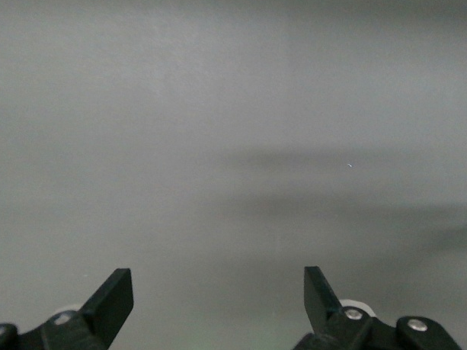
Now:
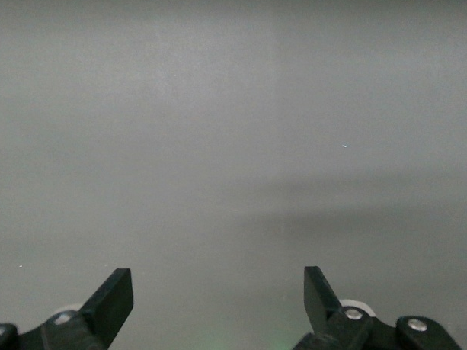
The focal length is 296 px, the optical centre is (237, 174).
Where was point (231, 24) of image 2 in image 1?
[240, 24]
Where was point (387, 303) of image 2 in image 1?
hidden
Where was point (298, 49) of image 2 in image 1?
[311, 58]
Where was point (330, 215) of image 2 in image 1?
[329, 234]
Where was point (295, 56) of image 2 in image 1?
[308, 66]
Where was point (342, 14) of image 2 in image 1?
[363, 23]
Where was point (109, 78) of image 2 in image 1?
[97, 74]
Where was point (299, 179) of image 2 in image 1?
[301, 196]
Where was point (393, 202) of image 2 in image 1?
[394, 224]
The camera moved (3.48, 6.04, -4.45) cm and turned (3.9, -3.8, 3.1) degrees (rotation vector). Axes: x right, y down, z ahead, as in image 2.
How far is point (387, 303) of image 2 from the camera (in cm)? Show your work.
Match in image 1: hidden, so can't triangulate
Depth: about 63.2 cm
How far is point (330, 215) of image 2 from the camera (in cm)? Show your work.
Match in image 1: (329, 234)
Lens distortion: small
Without the rotation = (329, 234) rotated by (-3.9, 3.8, -3.1) degrees = (357, 251)
Shift in y = 251 - 215 = 36 px
Pixels from centre = 251 - 174 = 77 px
Depth = (focal length * move down - pixels from centre * move ahead) / shift = (296 * 6.04 - 77 * (-4.45)) / 36 = (1787.84 - (-342.65)) / 36 = 2130.49 / 36 = 59.2 cm
